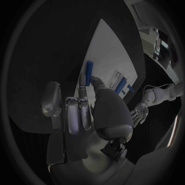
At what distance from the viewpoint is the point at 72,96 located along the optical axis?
14.9 cm

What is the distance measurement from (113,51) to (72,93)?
148 mm

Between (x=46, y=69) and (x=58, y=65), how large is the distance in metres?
0.026

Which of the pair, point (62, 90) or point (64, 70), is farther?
point (62, 90)

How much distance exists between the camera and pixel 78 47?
8.6 centimetres

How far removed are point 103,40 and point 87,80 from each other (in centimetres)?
8.7

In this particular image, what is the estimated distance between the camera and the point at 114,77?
6.85 inches

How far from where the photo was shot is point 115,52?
119 mm

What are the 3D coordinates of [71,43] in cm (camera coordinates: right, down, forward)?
(-3.6, -7.3, 7.8)

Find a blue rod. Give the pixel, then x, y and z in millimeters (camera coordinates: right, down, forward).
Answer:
(89, 71), at (-5, -39, 115)

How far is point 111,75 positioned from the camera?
0.533 feet

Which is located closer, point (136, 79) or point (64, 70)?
point (64, 70)

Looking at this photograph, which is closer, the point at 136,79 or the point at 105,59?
the point at 105,59

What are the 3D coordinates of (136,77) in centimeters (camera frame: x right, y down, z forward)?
(33.0, -8.6, 28.1)

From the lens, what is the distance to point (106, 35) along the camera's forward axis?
3.39 inches

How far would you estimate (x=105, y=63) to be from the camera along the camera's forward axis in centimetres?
12.9

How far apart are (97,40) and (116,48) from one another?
0.061m

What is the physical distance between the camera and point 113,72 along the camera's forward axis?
0.159m
